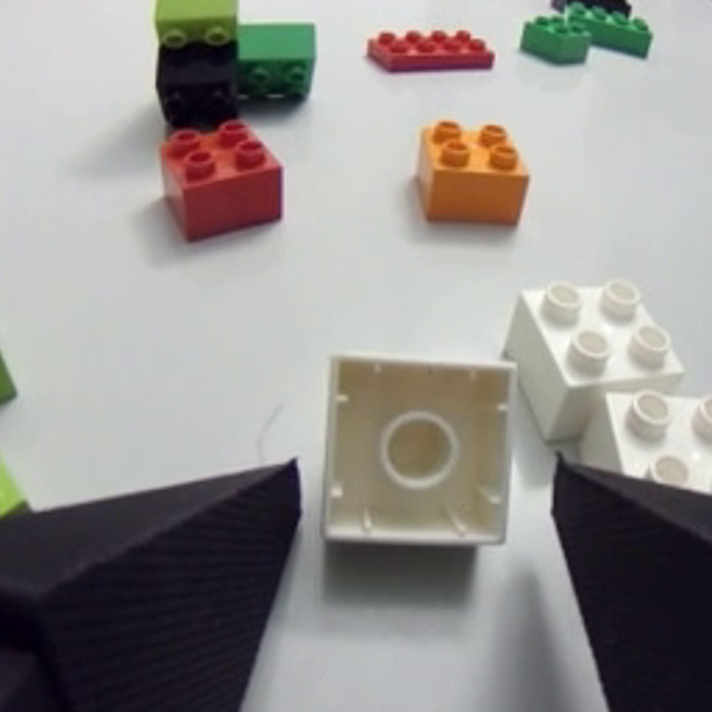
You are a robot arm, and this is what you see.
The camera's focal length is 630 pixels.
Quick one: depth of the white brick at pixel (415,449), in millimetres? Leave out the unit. 105
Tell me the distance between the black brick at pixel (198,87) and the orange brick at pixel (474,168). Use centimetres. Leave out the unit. 10.8
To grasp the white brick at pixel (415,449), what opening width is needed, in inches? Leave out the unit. 1.2
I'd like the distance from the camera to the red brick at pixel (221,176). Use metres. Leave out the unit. 0.172
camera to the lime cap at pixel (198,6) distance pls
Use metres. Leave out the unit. 0.200
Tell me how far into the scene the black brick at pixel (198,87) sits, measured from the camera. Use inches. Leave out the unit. 8.4
